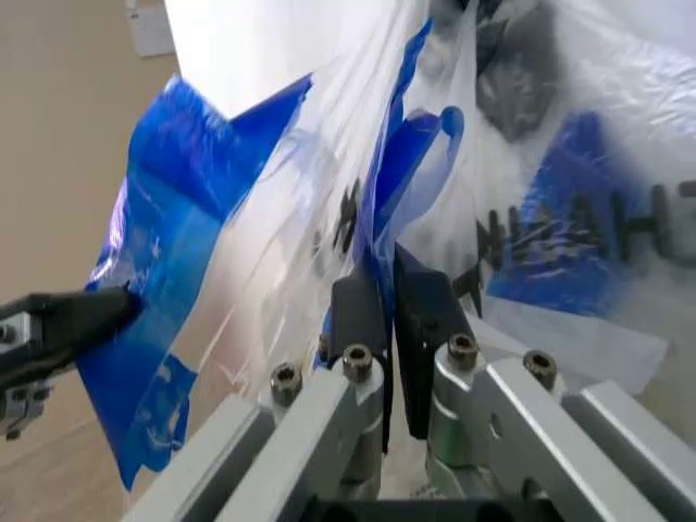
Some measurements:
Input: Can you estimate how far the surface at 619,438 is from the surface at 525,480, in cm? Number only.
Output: 1.8
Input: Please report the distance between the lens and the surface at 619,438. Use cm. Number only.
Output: 6.7
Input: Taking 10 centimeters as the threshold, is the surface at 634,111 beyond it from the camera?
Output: Yep
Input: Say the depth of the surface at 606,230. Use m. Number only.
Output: 0.192
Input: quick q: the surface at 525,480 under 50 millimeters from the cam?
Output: Nope
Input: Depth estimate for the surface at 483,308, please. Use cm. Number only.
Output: 23.2
